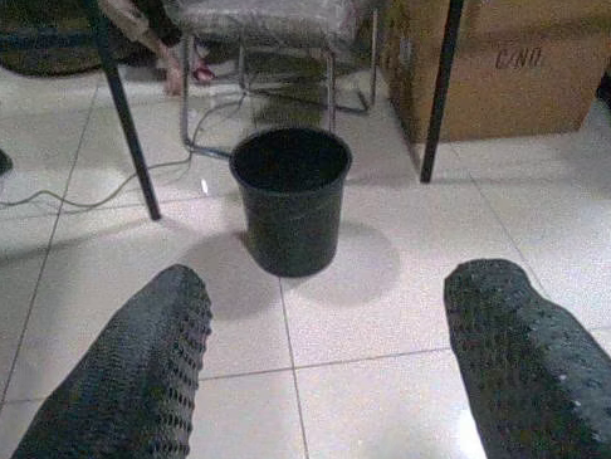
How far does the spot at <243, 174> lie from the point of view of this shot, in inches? It's 43.9 inches away.
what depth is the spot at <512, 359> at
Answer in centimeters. Depth: 7.4 centimeters.
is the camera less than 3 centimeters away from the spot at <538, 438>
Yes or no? no
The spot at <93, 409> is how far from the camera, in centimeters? 6.0 centimeters from the camera.
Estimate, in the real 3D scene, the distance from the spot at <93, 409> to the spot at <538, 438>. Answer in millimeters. I get 56 millimeters.
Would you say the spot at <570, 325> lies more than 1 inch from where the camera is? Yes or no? yes
